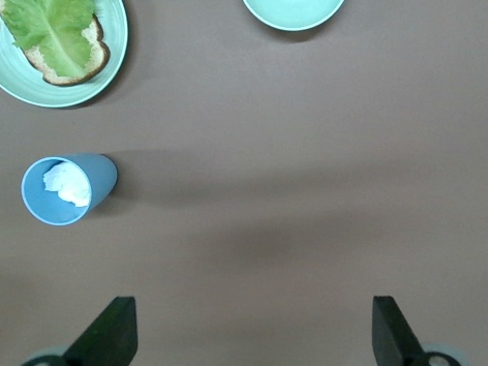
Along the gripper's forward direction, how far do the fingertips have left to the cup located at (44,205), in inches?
12.0 inches
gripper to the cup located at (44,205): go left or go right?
Left
